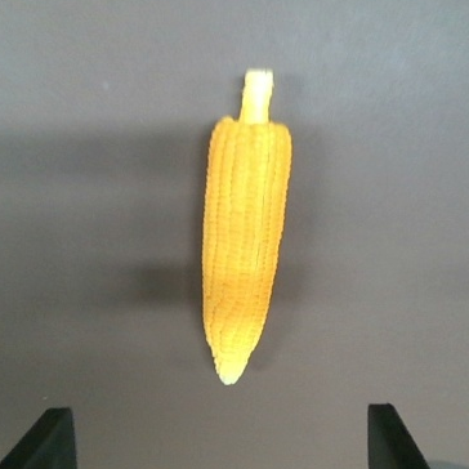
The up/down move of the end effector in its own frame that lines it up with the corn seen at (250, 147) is 9.2 centimetres up.
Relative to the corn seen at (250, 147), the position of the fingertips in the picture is lower.
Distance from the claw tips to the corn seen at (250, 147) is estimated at 16.4 centimetres.
